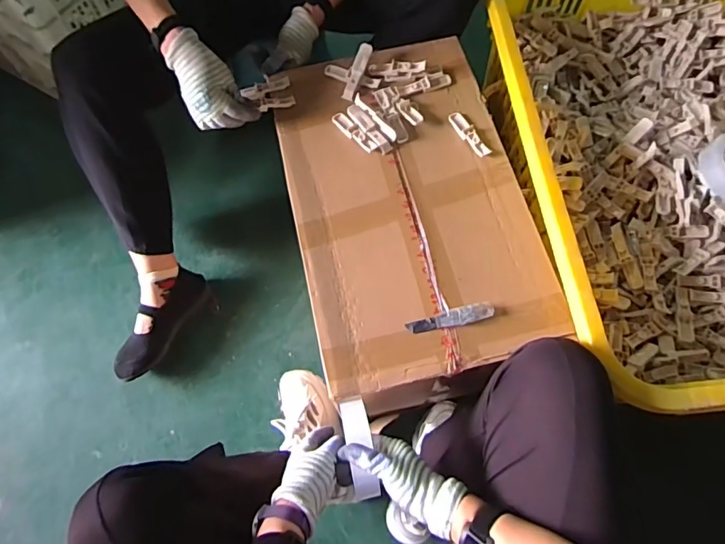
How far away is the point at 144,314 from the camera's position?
98.7 centimetres

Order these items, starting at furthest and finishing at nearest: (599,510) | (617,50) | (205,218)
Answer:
(205,218), (617,50), (599,510)

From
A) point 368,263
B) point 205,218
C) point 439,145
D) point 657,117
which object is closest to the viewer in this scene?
point 368,263

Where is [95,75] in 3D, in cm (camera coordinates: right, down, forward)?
(-46.1, -34.0, 84.1)

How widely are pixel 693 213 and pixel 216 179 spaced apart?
1.038 m

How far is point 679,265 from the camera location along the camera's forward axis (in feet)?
2.618

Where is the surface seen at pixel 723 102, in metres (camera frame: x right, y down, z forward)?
(0.716, -0.335, 0.966)

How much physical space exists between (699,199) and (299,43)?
0.747 metres

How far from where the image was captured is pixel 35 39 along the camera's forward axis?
1.054m

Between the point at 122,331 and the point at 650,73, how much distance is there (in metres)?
1.234

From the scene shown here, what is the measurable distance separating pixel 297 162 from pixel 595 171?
1.724 ft

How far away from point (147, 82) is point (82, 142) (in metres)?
0.173

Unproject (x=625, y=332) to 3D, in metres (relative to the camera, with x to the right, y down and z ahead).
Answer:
(0.411, 0.094, 0.760)

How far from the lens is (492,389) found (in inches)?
25.37

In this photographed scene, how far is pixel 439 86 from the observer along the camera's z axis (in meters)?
0.859

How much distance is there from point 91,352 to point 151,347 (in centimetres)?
18.4

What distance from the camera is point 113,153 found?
900mm

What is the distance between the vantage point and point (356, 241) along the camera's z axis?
0.753 metres

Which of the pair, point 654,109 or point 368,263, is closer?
point 368,263

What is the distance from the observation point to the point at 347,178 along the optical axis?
0.794 metres

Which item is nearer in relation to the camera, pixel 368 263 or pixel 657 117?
pixel 368 263

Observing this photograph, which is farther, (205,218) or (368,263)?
(205,218)

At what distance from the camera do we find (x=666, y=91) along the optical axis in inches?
37.42
